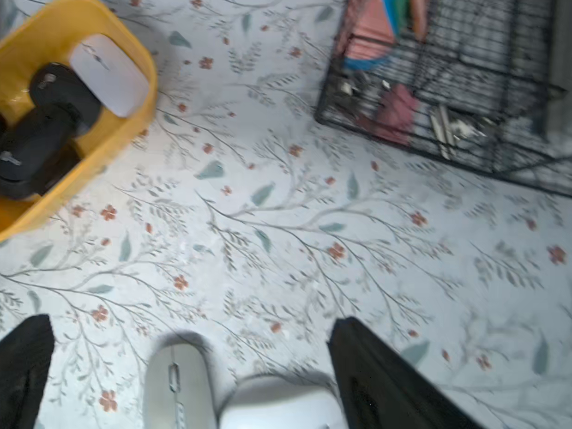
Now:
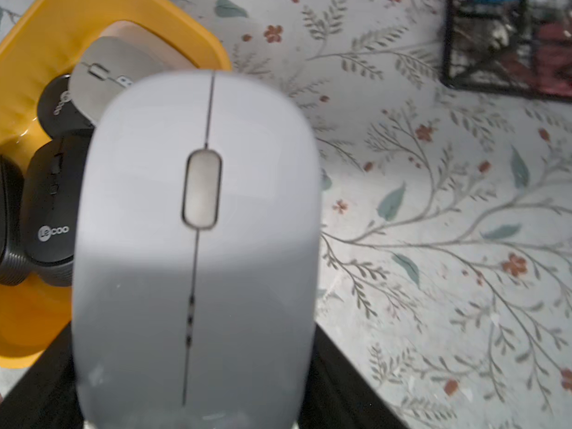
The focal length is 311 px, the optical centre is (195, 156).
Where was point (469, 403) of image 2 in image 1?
[285, 340]
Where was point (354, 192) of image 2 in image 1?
[238, 182]
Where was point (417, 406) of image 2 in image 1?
[251, 336]
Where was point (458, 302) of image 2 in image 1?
[293, 269]
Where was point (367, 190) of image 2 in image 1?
[247, 182]
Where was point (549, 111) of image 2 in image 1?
[381, 150]
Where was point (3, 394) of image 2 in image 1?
out of view
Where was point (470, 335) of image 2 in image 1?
[296, 293]
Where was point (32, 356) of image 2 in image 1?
out of view
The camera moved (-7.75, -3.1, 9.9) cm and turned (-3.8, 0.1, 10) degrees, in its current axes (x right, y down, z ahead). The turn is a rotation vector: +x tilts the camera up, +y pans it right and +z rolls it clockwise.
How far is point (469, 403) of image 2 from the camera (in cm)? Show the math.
Same point in image 1: (285, 340)
Lens distortion: small, but non-square pixels can throw off triangulation
Depth ≈ 21.8 cm
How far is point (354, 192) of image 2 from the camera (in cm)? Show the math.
Same point in image 1: (238, 182)
Lens distortion: small
With the camera's turn undone = (238, 182) rotated by (3.8, -0.1, -10) degrees = (239, 154)
Disparity in x = 239 - 354 = -115 px
Pixels from centre = 239 - 195 = 44 px
Depth = (focal length · move right - pixels from centre · move ahead) / disparity = (311 · (-7.75) - 44 · 9.9) / (-115) = (-2410.25 - 435.6) / (-115) = -2845.85 / (-115) = 24.7 cm
